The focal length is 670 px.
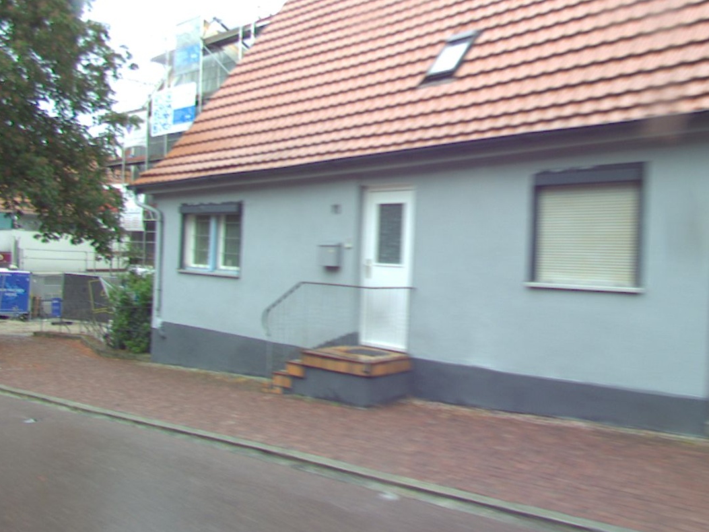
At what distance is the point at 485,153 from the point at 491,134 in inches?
8.2

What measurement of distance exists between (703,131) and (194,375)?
8.41 meters

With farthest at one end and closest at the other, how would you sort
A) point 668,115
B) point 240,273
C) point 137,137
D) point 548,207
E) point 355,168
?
point 137,137 > point 240,273 > point 355,168 > point 548,207 > point 668,115

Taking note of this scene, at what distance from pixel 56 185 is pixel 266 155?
28.1 feet

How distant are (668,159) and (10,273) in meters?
36.4

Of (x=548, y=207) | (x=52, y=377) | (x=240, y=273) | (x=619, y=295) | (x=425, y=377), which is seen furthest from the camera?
(x=52, y=377)

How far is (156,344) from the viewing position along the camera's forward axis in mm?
12958

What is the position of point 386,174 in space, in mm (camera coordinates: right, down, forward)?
(421, -1121, 8470)

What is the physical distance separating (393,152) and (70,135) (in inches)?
517

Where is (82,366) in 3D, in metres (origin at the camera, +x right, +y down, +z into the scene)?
(-5.25, 1.90, 13.92)

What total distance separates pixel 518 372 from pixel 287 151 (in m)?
4.95

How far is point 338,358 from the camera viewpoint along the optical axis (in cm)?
886

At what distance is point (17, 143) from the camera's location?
1640 cm

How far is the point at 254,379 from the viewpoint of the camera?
10.3 metres

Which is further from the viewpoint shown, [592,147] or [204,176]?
[204,176]

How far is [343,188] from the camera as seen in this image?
909 centimetres

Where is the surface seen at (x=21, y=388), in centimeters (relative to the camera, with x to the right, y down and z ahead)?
(-500, 182, 1094)

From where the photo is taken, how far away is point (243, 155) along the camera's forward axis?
36.8 ft

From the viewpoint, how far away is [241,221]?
10.9 m

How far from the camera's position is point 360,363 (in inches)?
303

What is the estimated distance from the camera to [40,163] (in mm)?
16893

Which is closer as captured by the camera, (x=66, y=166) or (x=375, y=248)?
(x=375, y=248)
